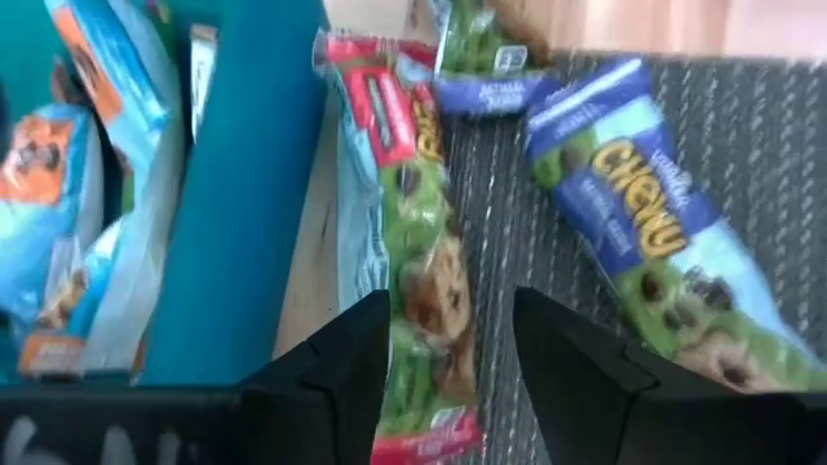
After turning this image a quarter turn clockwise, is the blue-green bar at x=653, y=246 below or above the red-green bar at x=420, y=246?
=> below
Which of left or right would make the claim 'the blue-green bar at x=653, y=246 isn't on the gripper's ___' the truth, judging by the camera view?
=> left
